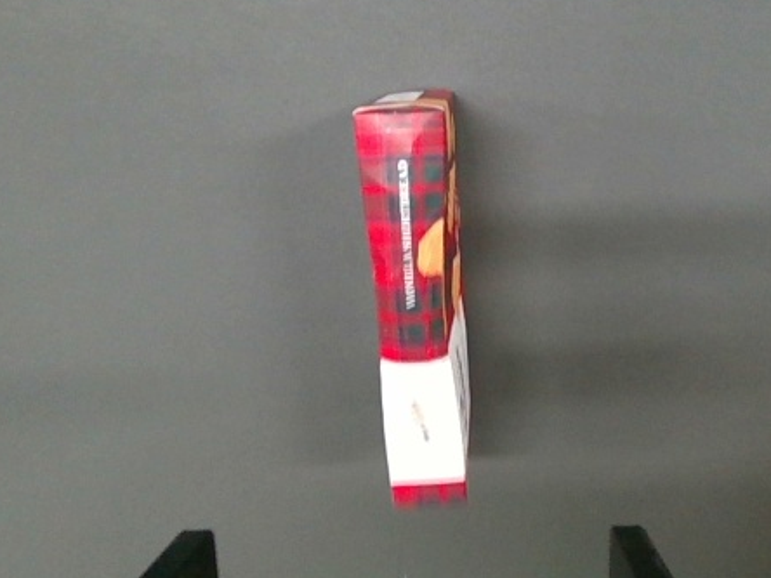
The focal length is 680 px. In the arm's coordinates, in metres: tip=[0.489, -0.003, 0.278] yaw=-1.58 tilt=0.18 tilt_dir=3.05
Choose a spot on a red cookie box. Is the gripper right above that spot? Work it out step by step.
Red cookie box: at (421, 290)
Where the gripper would land: (434, 306)
Offset right in the image: about -0.006 m
Offset up in the image: about 0.009 m
Image right, in the arm's axes = (cos(yaw), sin(yaw)) = (cos(-1.58), sin(-1.58)) = (-0.009, -1.000)
Image up, in the arm's axes = (-sin(yaw), cos(yaw)) = (1.000, -0.009)
Move = offset right * image right + offset up * image up = -0.006 * (-0.009, -1.000) + 0.009 * (1.000, -0.009) = (0.009, 0.006) m
Goal = tip + move = (0.489, -0.003) + (0.009, 0.006) = (0.498, 0.003) m
Distance to move = sqrt(0.009^2 + 0.006^2) = 0.011 m
Lined up (within 0.02 m)? 0.011 < 0.02, so yes
